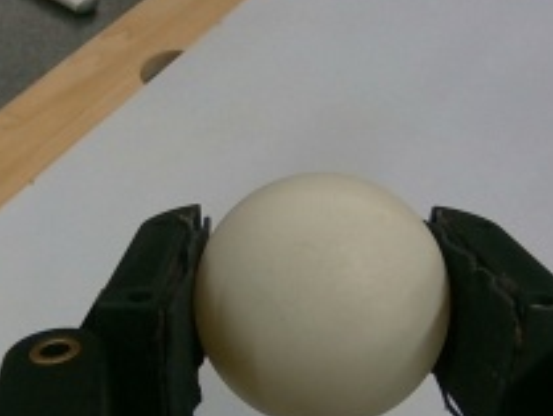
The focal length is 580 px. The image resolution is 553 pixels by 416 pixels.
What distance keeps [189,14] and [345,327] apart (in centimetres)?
48.2

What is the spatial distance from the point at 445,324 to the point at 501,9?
17.73 inches

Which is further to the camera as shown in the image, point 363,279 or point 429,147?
point 429,147

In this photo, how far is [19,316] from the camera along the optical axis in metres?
0.319

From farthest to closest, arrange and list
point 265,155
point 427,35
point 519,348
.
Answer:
point 427,35 > point 265,155 > point 519,348

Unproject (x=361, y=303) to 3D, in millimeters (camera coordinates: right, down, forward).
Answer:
(12, 14, 81)

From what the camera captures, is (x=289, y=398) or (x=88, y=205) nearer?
(x=289, y=398)

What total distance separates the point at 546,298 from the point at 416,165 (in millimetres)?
312

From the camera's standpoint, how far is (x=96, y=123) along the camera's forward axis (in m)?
0.439

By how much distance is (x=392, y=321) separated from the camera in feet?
0.269

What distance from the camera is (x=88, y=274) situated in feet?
1.097

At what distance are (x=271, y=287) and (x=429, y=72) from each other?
38.2cm

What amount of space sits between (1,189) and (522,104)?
14.62 inches

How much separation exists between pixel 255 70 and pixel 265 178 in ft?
0.347

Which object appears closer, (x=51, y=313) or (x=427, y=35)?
(x=51, y=313)

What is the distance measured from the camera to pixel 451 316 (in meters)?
0.090

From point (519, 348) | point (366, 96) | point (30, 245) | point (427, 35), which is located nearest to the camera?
point (519, 348)

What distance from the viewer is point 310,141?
0.393 m

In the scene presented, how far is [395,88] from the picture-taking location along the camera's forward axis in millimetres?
422

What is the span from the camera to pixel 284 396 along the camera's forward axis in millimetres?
83

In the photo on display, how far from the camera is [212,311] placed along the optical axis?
0.286ft

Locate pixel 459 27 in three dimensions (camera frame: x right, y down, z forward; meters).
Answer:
(0.143, -0.141, 0.461)

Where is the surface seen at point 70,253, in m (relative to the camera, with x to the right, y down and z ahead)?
(-0.125, 0.027, 0.343)
